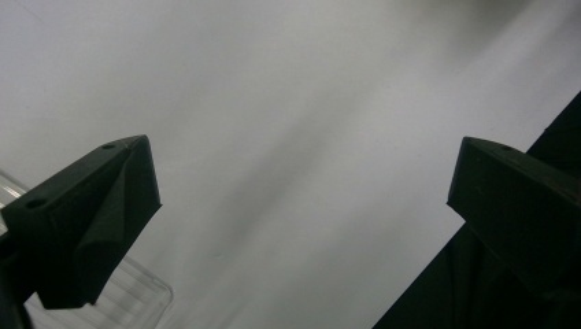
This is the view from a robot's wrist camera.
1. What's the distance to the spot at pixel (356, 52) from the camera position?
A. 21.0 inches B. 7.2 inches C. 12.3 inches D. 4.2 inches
B.
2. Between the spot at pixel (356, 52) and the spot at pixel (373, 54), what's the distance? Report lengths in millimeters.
10 millimeters
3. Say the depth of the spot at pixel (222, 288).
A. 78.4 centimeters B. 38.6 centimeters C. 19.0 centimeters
C.
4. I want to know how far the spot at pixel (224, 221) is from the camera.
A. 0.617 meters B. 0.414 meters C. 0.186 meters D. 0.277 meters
C.
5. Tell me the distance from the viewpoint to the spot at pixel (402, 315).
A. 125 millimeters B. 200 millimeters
B.
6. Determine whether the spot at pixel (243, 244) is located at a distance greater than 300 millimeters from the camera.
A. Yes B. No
B.
